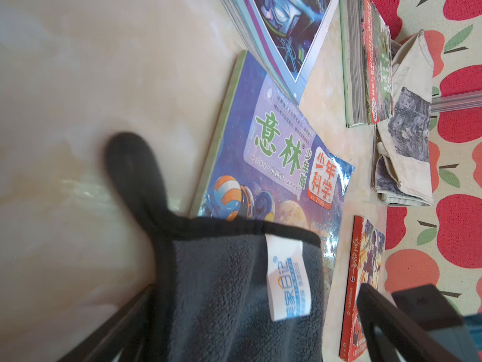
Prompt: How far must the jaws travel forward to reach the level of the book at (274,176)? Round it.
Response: 3 inches

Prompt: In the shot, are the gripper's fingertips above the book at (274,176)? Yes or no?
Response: no

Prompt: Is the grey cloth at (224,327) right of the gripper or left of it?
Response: left

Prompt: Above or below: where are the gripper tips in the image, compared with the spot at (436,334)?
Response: above

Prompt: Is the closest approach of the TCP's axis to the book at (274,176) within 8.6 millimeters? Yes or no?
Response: no

